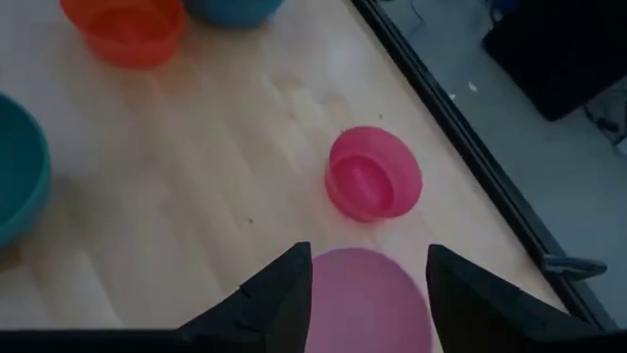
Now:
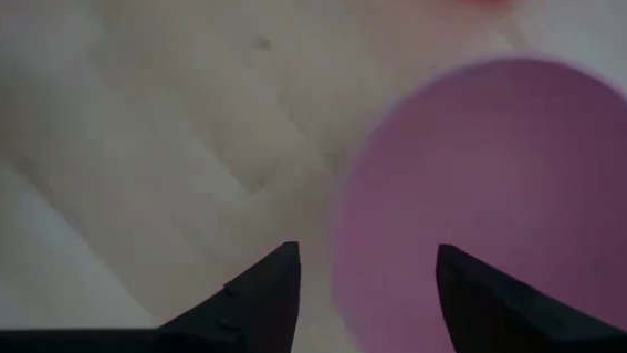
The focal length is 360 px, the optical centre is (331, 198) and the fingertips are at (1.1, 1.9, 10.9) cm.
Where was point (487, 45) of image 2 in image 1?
[361, 242]
